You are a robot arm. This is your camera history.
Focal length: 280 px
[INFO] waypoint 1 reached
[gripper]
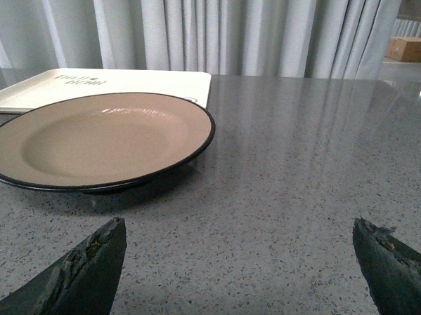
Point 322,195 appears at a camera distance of 278 mm.
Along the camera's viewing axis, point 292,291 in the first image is 182 mm out.
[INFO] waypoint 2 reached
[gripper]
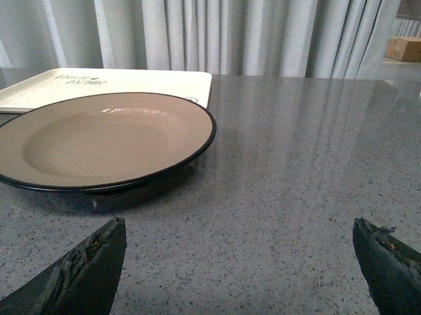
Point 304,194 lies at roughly 277 mm from the camera.
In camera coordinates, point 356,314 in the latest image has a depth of 169 mm.
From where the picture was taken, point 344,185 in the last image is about 293 mm away.
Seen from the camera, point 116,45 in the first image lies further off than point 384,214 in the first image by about 427 mm.
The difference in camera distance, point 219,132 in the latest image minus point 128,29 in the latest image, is -275 mm.
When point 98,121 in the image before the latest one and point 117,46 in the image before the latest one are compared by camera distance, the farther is point 117,46 in the image before the latest one.
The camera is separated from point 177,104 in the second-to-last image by 362 mm.
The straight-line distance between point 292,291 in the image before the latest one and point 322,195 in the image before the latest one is 122 mm.
